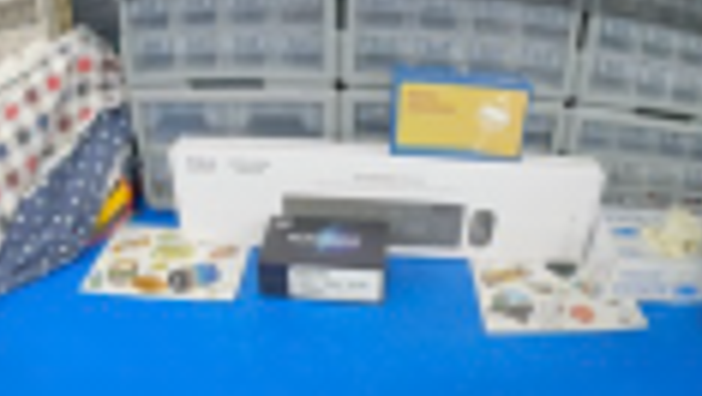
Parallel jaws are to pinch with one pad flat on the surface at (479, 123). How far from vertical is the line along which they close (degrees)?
89°
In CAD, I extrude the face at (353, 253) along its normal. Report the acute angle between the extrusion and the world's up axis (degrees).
5°
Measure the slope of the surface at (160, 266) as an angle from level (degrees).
1°
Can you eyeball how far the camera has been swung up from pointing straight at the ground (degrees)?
59°
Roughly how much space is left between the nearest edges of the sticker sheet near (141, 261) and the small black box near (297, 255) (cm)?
3.9 cm
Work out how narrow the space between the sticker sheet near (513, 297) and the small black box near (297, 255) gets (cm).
11.4 cm
